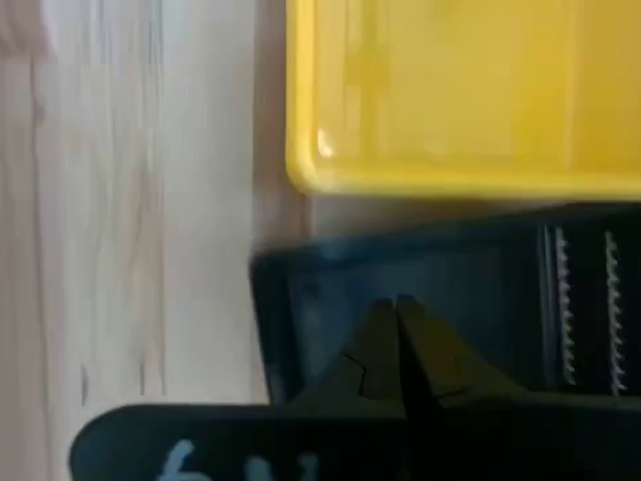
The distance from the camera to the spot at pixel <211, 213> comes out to 219 millimetres.
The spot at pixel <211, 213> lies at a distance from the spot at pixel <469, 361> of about 173 millimetres.
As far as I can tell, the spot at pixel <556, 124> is 209 millimetres from the camera.
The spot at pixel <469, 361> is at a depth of 69 millimetres.
